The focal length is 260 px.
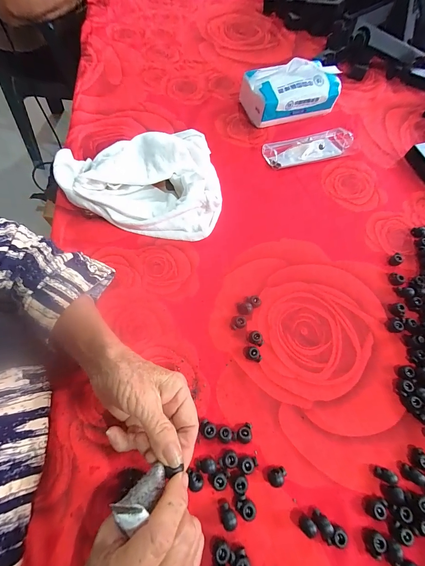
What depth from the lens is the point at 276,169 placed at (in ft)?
1.398

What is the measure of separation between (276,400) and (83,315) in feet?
0.751

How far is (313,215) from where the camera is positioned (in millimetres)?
393

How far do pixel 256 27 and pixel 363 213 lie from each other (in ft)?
1.753

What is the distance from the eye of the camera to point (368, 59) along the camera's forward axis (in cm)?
53.6

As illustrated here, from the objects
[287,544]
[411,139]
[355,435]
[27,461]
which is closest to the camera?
[27,461]

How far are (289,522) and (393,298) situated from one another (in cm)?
28.7

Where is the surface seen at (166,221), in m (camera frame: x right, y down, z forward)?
(-0.063, -0.085, 0.357)

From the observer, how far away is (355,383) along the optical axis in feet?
0.988

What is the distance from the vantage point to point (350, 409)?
0.288 metres

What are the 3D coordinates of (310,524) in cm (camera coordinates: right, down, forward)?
(8.8, 21.8, 23.3)

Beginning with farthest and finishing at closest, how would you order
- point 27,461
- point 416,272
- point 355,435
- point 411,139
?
1. point 411,139
2. point 416,272
3. point 355,435
4. point 27,461

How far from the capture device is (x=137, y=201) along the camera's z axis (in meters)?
0.365

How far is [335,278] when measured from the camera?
1.166 feet

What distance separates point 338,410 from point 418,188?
1.258 feet

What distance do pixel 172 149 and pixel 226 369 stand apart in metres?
0.303

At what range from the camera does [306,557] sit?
0.235 meters

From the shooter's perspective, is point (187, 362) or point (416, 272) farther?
point (416, 272)

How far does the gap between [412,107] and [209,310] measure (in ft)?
1.920

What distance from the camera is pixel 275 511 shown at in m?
0.248

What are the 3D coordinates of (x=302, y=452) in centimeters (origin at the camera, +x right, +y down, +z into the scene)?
(9.3, 17.5, 26.7)

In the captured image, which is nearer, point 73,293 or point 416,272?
point 73,293

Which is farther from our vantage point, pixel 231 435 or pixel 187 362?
pixel 187 362
